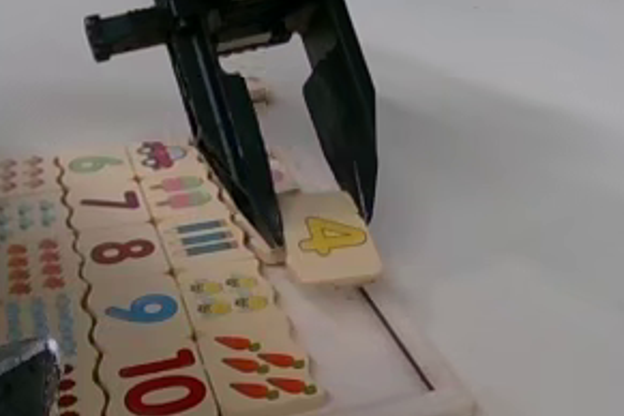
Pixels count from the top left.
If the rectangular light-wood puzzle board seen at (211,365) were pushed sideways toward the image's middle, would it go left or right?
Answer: Right
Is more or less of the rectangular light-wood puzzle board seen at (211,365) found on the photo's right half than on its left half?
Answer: Less
